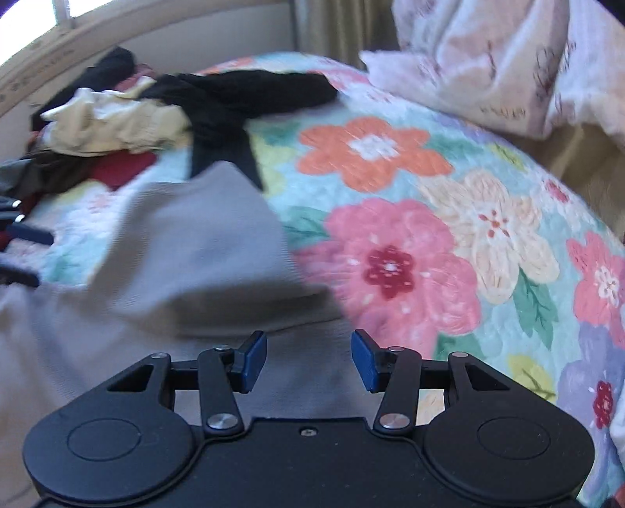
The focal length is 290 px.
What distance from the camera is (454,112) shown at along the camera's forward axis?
14.71 inches

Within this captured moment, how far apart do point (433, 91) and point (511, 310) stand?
14.51 inches

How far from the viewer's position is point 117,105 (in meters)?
0.35

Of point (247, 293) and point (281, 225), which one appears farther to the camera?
point (281, 225)

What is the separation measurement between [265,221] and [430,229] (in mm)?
148

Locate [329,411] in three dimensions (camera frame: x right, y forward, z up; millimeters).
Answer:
(14, 165, -87)

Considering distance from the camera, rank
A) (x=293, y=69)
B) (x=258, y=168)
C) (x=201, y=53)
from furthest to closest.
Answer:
(x=201, y=53), (x=293, y=69), (x=258, y=168)

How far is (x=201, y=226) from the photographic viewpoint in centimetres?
24.4

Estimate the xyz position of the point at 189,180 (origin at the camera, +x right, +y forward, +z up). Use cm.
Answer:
(-14.3, 32.0, 10.9)

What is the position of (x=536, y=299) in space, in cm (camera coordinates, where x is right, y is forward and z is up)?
(21.0, 20.4, -2.6)

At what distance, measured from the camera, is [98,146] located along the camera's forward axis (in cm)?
35.2

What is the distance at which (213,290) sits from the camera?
188 mm

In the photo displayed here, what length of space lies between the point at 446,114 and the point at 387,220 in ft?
0.93

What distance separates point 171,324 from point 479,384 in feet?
0.64

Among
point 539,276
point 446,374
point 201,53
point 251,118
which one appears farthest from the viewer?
point 201,53

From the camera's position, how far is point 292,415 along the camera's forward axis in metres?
0.17

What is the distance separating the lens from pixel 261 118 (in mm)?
385

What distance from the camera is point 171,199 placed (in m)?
0.27

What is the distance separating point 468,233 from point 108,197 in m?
0.44

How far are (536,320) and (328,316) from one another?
18.7cm

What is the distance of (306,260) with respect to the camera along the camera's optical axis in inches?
9.35

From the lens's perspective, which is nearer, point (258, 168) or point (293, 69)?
point (258, 168)

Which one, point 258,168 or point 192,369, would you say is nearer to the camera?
point 192,369
